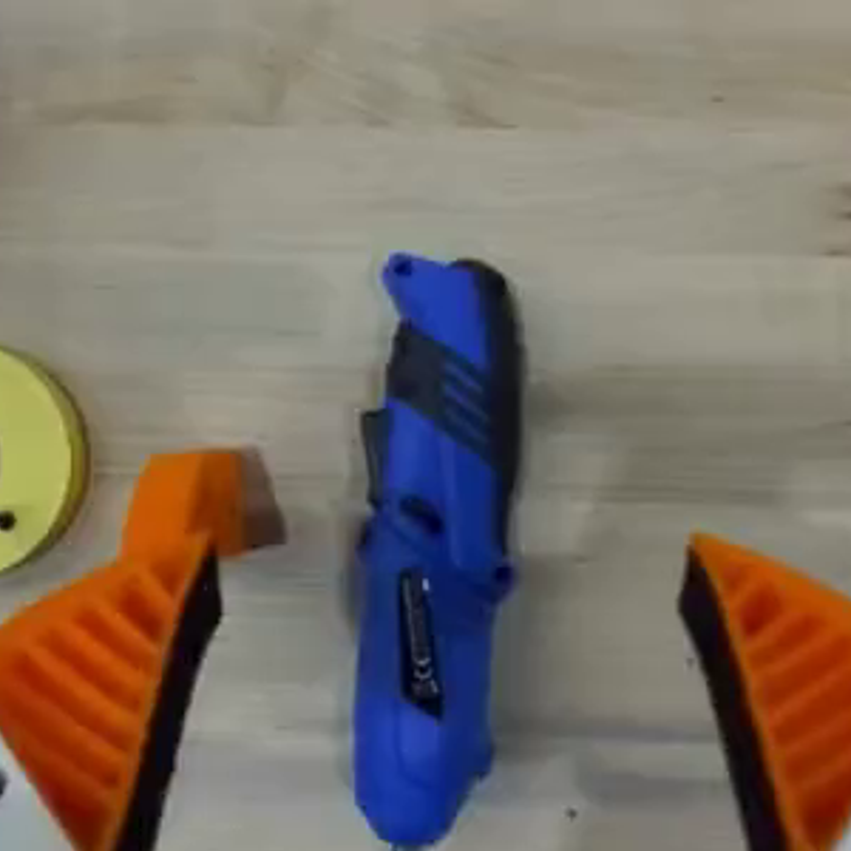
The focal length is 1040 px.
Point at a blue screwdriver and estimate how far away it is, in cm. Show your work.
Location: (441, 435)
Opposite edges: (423, 850), (448, 266)
Size in the image = √((448 − 423)² + (850 − 266)²) = 585 px
Actual size ≈ 19.8 cm
Depth = focal length × actual size / size in the image = 1040 × 19.8 / 585 = 35.2 cm
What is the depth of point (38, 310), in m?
0.392
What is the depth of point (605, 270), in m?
0.381
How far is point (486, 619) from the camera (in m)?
0.356
